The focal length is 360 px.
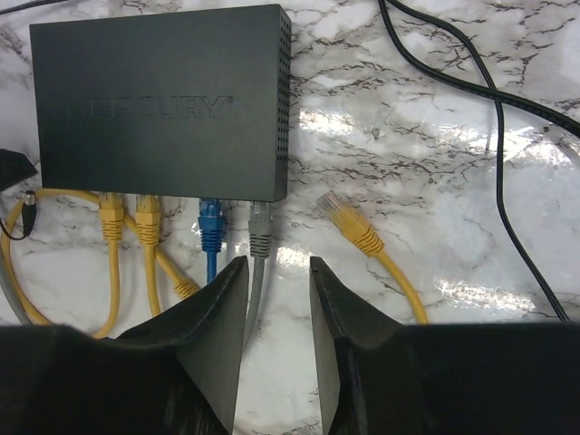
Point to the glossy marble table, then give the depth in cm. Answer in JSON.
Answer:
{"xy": [435, 136], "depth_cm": 18.8}

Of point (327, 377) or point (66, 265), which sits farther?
point (66, 265)

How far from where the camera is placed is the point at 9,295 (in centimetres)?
28.2

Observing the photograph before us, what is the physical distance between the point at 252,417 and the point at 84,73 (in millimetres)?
246

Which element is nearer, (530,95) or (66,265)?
(530,95)

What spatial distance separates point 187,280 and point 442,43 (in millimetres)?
205

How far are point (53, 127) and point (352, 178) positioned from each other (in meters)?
0.186

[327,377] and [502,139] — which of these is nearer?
[327,377]

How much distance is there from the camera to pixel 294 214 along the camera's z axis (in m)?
0.214

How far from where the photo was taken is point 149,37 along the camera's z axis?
0.634ft

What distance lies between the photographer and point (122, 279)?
255 mm

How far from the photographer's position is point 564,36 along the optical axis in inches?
6.56

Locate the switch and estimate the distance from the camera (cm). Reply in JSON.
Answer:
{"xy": [163, 100], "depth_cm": 19.7}

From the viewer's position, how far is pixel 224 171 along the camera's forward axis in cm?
19.4

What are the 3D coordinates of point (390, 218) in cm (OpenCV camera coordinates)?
(5.5, 0.0, 20.0)

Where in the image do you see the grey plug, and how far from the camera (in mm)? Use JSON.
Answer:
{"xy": [260, 227], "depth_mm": 203}

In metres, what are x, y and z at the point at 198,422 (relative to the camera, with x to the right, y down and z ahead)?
(-0.020, 0.042, 0.073)

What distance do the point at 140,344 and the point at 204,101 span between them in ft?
0.510

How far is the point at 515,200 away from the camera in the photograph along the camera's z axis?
0.183m

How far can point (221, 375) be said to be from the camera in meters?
0.094
